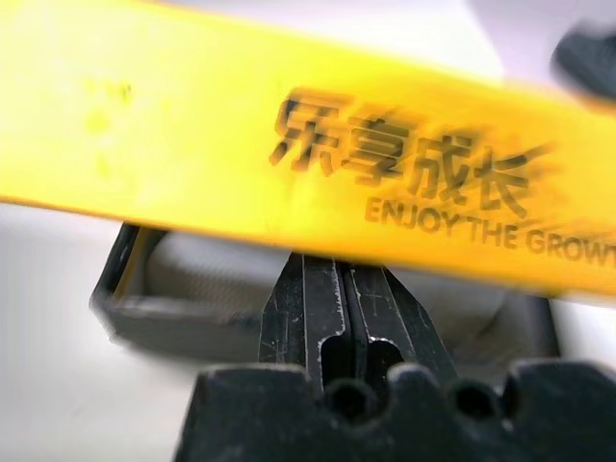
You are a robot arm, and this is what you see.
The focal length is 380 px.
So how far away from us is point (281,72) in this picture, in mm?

About 71mm from the camera.

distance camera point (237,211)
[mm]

Maybe 68mm.

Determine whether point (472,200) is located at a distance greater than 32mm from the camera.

Yes

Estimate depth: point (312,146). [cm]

6.9cm.

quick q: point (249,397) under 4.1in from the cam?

Yes

